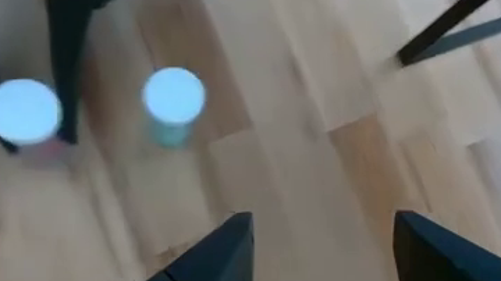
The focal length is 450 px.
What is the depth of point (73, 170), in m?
0.242
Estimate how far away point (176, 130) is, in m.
0.218
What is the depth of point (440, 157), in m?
0.306
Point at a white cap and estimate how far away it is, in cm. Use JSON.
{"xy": [21, 107], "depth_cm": 18.1}
